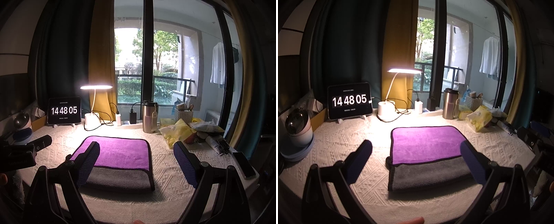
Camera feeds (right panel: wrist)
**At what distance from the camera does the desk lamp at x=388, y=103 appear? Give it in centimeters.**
54.8

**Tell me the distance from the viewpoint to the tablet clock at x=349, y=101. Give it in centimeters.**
47.7

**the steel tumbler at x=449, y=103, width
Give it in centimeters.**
8.5

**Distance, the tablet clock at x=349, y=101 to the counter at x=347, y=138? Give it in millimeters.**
221

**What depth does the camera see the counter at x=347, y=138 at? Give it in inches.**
13.5

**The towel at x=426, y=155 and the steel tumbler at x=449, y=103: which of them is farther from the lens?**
steel tumbler

